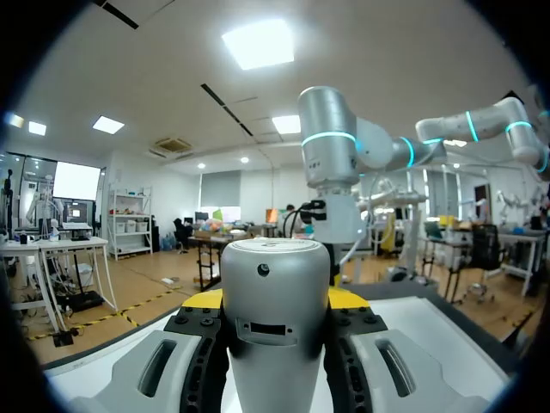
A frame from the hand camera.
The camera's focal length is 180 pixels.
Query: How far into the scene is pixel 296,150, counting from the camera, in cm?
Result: About 400.5 centimeters
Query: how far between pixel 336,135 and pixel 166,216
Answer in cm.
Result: About 558.5 centimeters
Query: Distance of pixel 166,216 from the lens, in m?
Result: About 4.662 meters
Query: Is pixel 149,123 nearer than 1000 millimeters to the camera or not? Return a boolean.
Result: False
